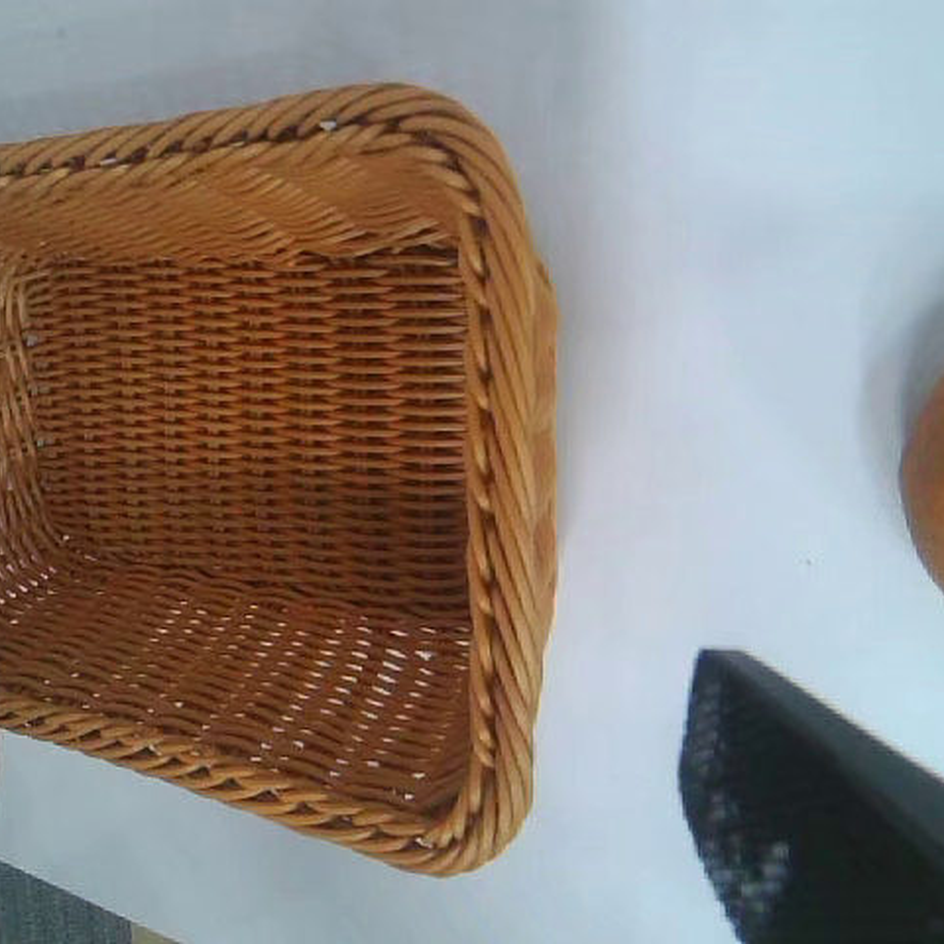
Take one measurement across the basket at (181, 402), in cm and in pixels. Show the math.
Physical span ≈ 18.3 cm
Edge pixels: (153, 124), (233, 802)
Span in the image = √((233 - 153)² + (802 - 124)²) = 683 px
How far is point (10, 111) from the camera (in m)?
0.418
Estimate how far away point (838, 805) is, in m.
0.090
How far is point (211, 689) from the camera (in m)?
0.326
